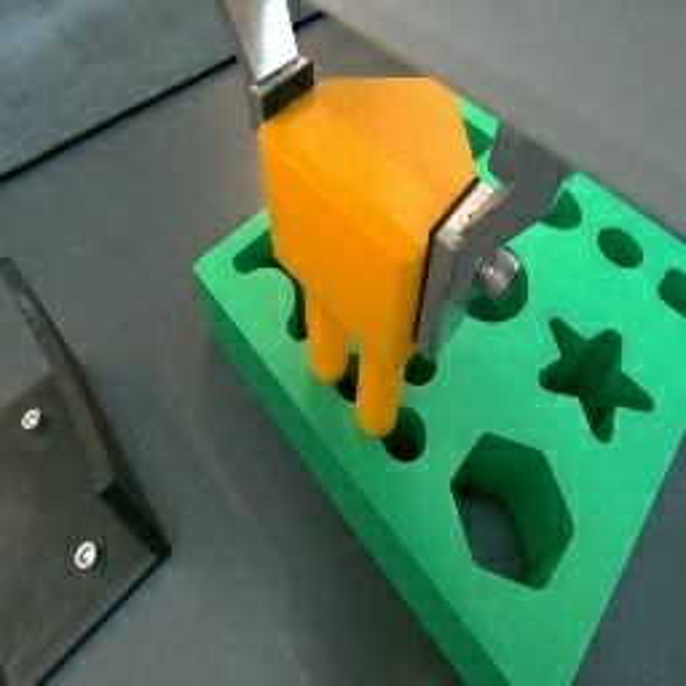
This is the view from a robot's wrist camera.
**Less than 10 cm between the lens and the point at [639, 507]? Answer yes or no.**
no

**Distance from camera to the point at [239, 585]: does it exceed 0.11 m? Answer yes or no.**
yes

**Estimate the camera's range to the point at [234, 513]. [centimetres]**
around 23.1 cm

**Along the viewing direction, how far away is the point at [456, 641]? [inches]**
around 7.0 in

